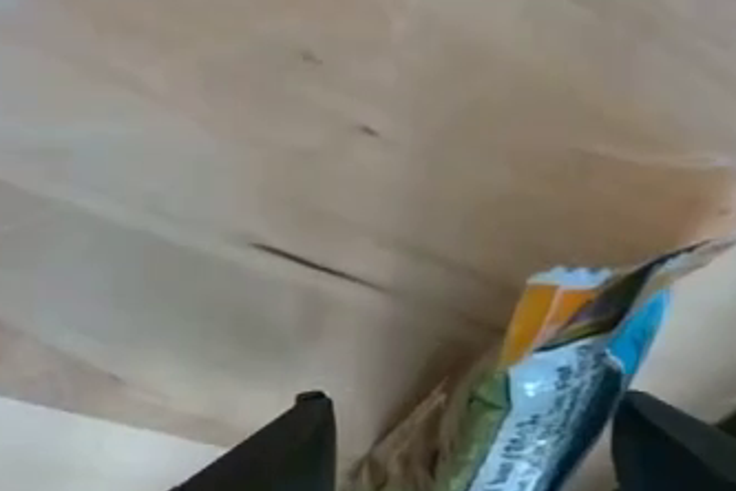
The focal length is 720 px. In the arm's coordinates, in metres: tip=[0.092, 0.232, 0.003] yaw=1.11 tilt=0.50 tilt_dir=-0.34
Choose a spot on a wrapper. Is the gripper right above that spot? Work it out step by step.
Wrapper: at (493, 476)
Going straight down, the gripper lands at: (491, 429)
Gap right in the picture ≈ -0.002 m
Gap up in the picture ≈ 0.008 m, after correcting for the viewing angle (in raw pixels, the point is below the landing spot)
Picture right, in the arm's axes = (cos(yaw), sin(yaw)) = (cos(1.11), sin(1.11)) = (0.445, 0.896)
Picture up, in the arm's axes = (-sin(yaw), cos(yaw)) = (-0.896, 0.445)
Move = gap right × picture right + gap up × picture up = -0.002 × (0.445, 0.896) + 0.008 × (-0.896, 0.445) = (-0.008, 0.002) m
Target = tip + move = (0.092, 0.232) + (-0.008, 0.002) = (0.084, 0.234) m
Distance to move = √((-0.008)² + 0.002²) = 0.008 m
Lined up (within 0.02 m)? 0.008 < 0.02, so yes
